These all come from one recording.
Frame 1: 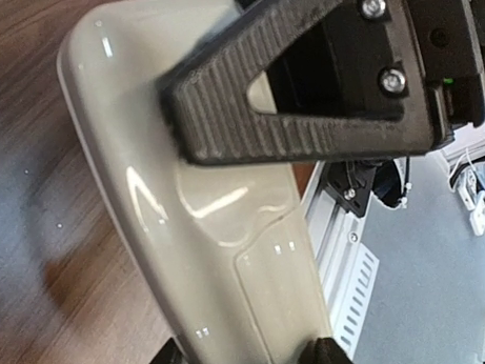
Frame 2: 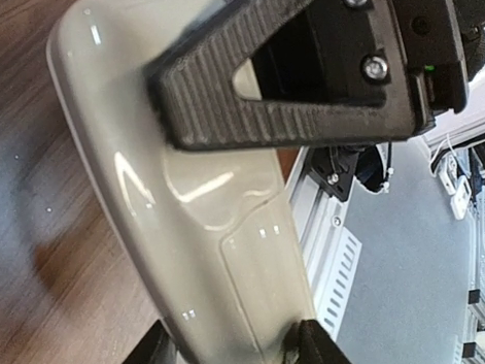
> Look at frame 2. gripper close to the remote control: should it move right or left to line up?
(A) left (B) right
(A)
